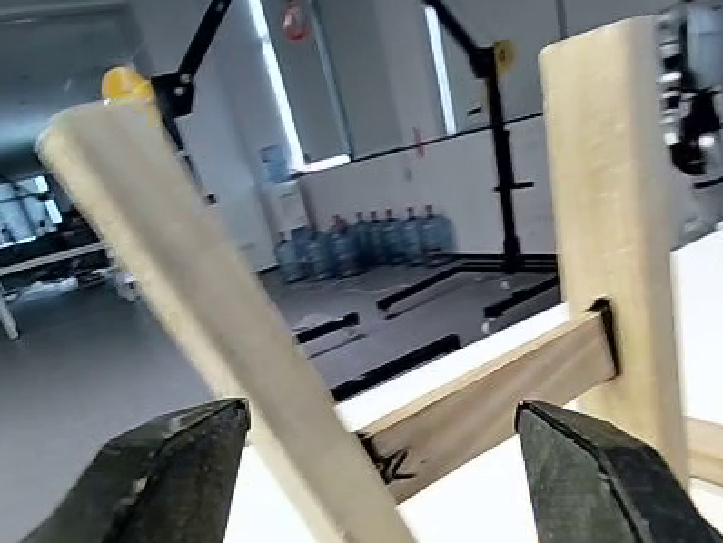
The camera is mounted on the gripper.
Question: i need the depth for the spot at pixel 224,465
A: 8.7 centimeters
B: 5.9 centimeters
Answer: A

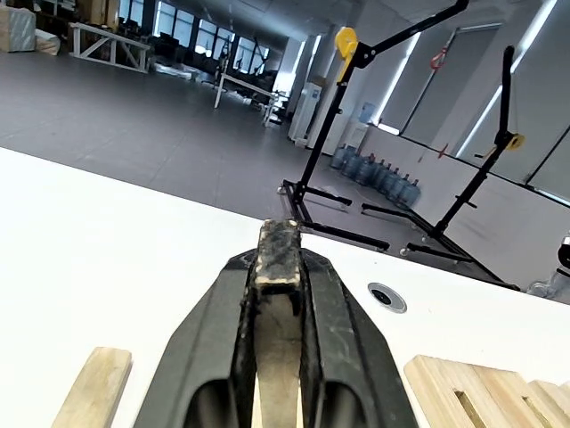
Question: i need the depth for the spot at pixel 419,305
A: 24.8 centimeters
B: 39.7 centimeters
Answer: B

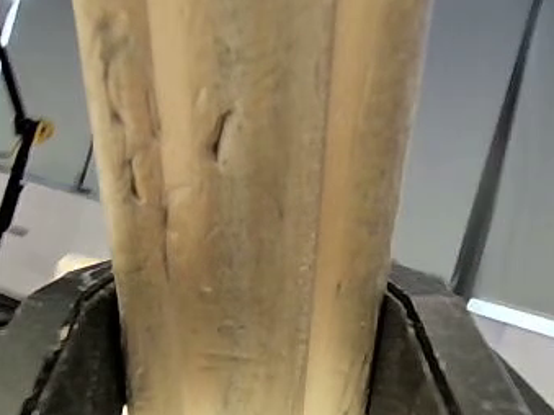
Question: i need the depth for the spot at pixel 409,67
A: 9.8 centimeters
B: 15.6 centimeters
C: 6.1 centimeters
Answer: C

